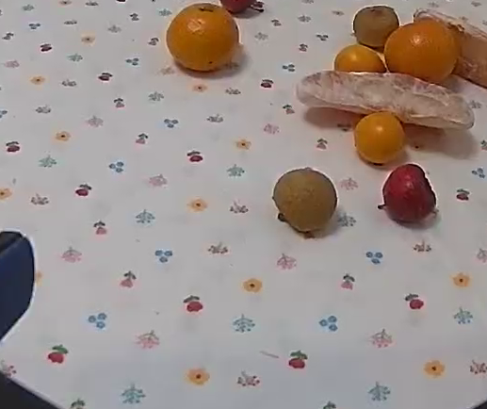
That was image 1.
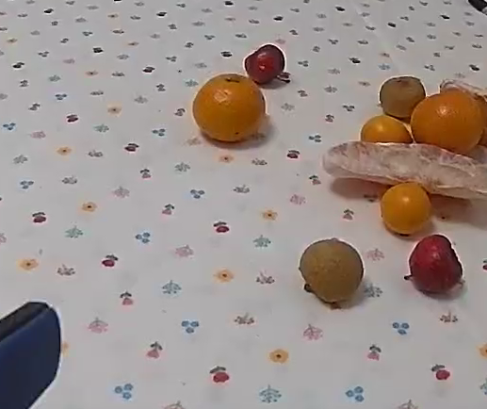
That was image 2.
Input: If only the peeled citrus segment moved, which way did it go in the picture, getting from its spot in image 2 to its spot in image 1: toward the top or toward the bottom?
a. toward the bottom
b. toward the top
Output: b
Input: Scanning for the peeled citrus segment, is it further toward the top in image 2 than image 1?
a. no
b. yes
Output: a
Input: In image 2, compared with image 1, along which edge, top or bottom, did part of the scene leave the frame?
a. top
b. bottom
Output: b
